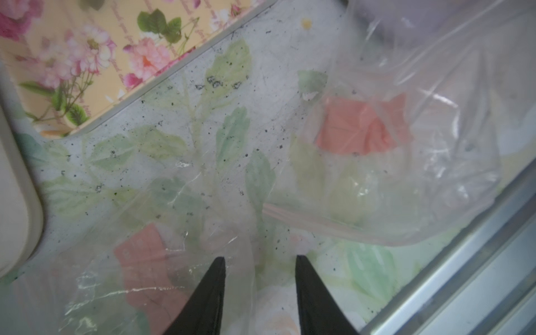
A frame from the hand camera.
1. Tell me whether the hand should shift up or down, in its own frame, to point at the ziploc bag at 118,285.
Down.
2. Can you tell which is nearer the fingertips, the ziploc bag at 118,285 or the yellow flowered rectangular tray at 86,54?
The ziploc bag.
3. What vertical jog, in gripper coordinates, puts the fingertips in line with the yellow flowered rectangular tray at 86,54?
9.2 cm up.
